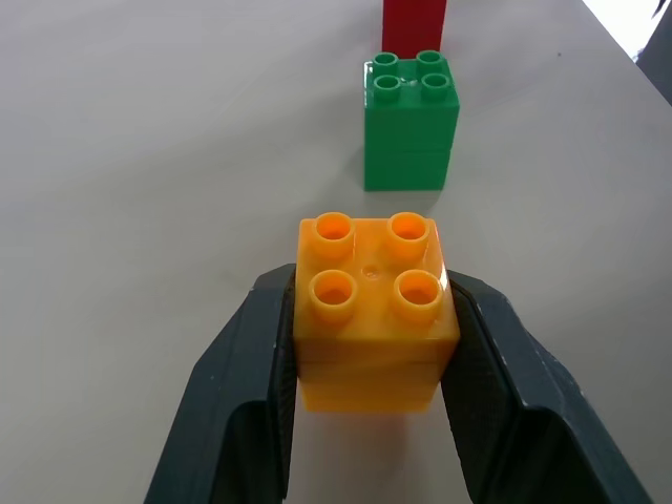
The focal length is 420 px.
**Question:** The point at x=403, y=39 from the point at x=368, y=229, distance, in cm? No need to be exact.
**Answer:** 16 centimeters

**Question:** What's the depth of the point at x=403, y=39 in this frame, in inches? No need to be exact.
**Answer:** 8 inches

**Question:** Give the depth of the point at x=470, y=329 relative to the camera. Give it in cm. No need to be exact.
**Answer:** 7 centimeters

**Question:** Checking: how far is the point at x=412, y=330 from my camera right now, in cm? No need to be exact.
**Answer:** 8 centimeters

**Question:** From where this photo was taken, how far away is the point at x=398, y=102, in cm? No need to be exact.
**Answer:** 15 centimeters

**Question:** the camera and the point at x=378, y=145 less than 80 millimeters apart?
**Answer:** no

